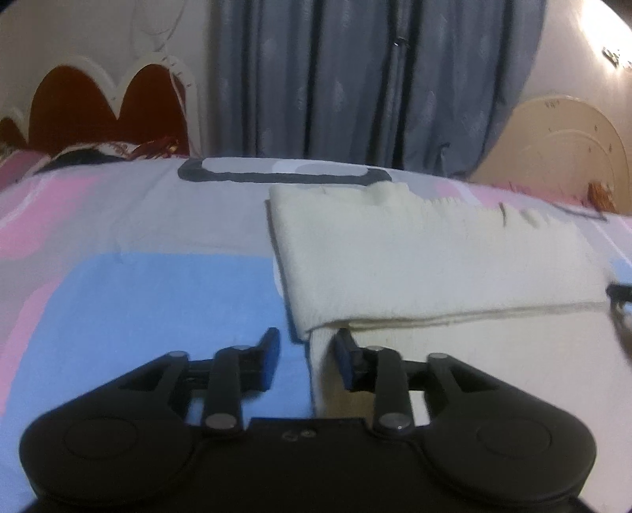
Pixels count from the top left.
<question>What's the depth to pixel (188, 220)?</question>
<answer>22.9 cm</answer>
<question>Guess how far pixel (426, 66) is from the lens.</question>
<answer>88.1 cm</answer>
<question>i need the depth for pixel (270, 249)</question>
<answer>21.1 cm</answer>
